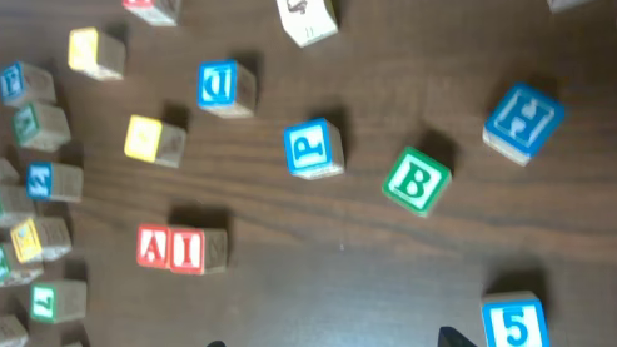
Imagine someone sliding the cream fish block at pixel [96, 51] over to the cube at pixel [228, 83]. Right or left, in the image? right
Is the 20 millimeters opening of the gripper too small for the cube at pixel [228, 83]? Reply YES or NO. YES
